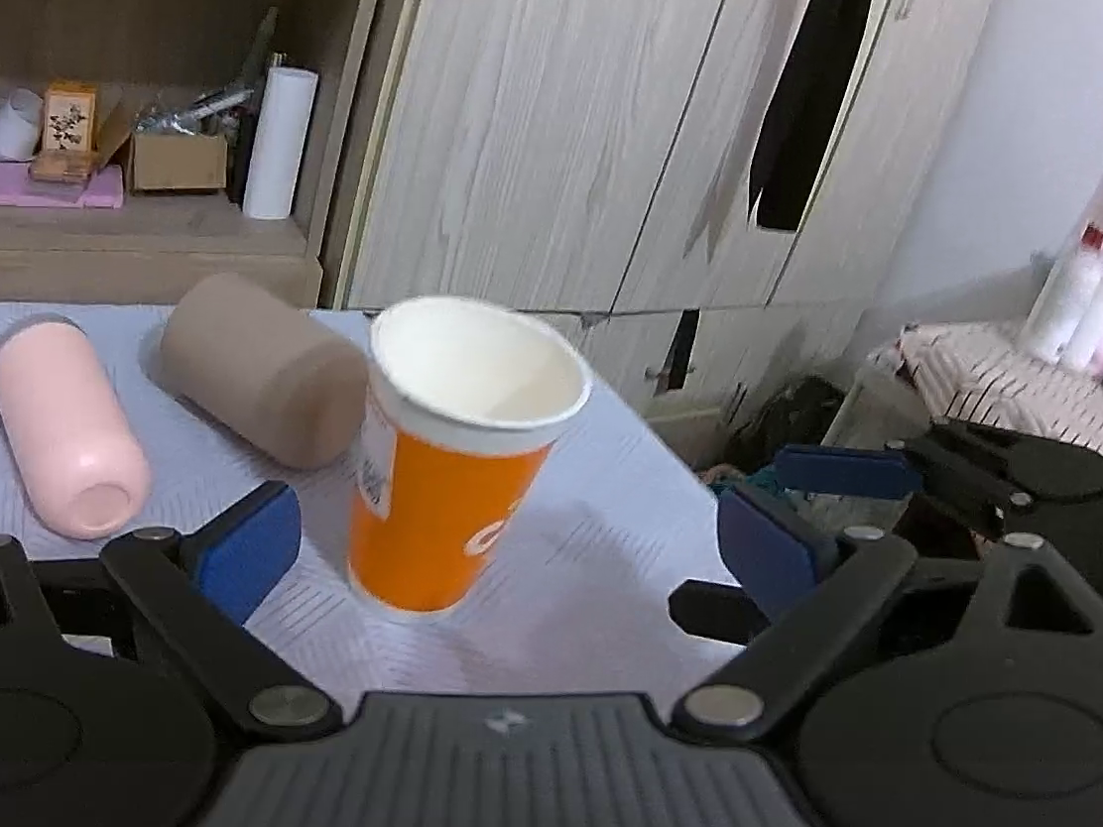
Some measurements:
After the wrist spins the camera 180 degrees about its viewing axis, where does the pink cup at (x=75, y=451) appear, right or left?
A. left B. right

B

If the image's left-right axis were reversed, which side of the orange paper cup at (x=478, y=389) would the pink cup at (x=75, y=451) be on: left or right?
A. left B. right

B

